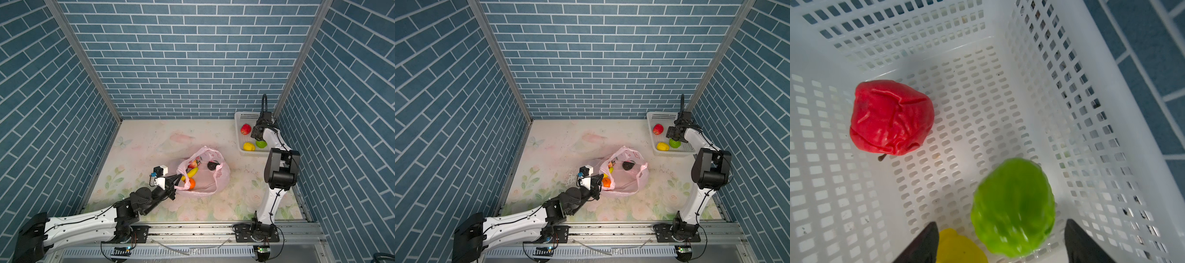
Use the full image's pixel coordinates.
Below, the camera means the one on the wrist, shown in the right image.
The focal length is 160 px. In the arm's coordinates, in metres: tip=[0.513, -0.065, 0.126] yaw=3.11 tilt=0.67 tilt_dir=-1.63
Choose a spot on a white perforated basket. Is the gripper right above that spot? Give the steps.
White perforated basket: pixel (889, 22)
Spot straight below the gripper: (995, 211)
Error right in the picture ≈ -0.114 m
Error up in the picture ≈ 0.171 m
Picture right, in the arm's axes = (cos(yaw), sin(yaw)) = (cos(3.11), sin(3.11)) = (-1.000, 0.032)
Picture up, in the arm's axes = (-sin(yaw), cos(yaw)) = (-0.032, -1.000)
Move = error right × picture right + error up × picture up = -0.114 × (-1.000, 0.032) + 0.171 × (-0.032, -1.000) = (0.109, -0.175) m
New position = tip + move = (0.513, -0.065) + (0.109, -0.175) = (0.622, -0.240) m
Distance to move = √(0.109² + (-0.175)²) = 0.206 m
Lined up (within 0.02 m)? 0.206 ≥ 0.02, so no
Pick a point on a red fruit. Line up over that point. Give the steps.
Red fruit: pixel (891, 117)
Spot straight below the gripper: (995, 211)
Error right in the picture ≈ -0.091 m
Error up in the picture ≈ 0.070 m
Picture right, in the arm's axes = (cos(yaw), sin(yaw)) = (cos(3.11), sin(3.11)) = (-1.000, 0.032)
Picture up, in the arm's axes = (-sin(yaw), cos(yaw)) = (-0.032, -1.000)
Move = error right × picture right + error up × picture up = -0.091 × (-1.000, 0.032) + 0.070 × (-0.032, -1.000) = (0.089, -0.073) m
New position = tip + move = (0.513, -0.065) + (0.089, -0.073) = (0.602, -0.138) m
Distance to move = √(0.089² + (-0.073)²) = 0.115 m
Lined up to begin with (within 0.02 m)? 0.115 ≥ 0.02, so no
